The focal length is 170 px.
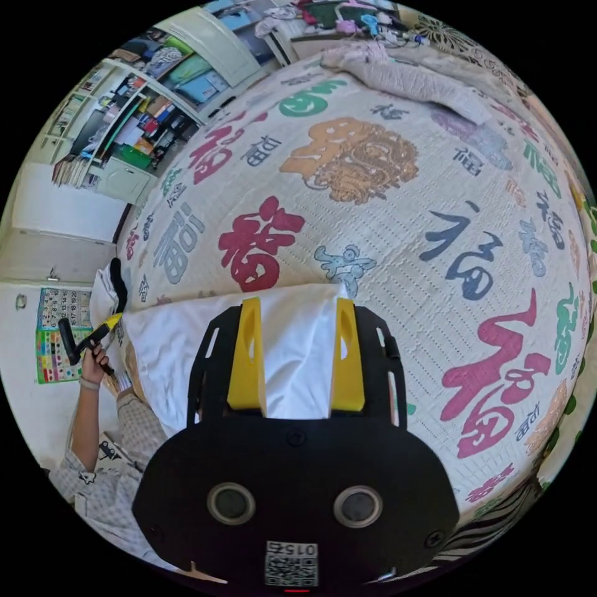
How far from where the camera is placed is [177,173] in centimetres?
30.2

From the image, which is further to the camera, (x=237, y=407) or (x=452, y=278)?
(x=452, y=278)

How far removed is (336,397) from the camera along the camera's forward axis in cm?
6.0

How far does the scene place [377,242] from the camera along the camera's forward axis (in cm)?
15.5

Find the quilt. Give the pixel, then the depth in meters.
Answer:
(385, 249), 0.152 meters

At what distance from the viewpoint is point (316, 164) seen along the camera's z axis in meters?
0.18

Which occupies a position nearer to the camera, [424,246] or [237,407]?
[237,407]

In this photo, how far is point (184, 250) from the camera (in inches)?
9.88

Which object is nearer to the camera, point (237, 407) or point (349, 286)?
point (237, 407)

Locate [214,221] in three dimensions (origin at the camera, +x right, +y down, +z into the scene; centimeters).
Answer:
(-12.6, -12.0, 23.1)

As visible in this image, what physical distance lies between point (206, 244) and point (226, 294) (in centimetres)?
9.1

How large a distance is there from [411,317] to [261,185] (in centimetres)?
24.3

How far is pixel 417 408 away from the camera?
12.8 cm

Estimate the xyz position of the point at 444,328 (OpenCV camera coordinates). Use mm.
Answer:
(135, 25, 127)

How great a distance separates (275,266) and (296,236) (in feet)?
0.13

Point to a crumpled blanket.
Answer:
[405, 74]

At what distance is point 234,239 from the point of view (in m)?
0.21

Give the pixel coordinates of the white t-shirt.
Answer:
(168, 349)

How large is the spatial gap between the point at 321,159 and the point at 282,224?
106 millimetres

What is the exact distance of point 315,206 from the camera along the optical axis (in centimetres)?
17.8
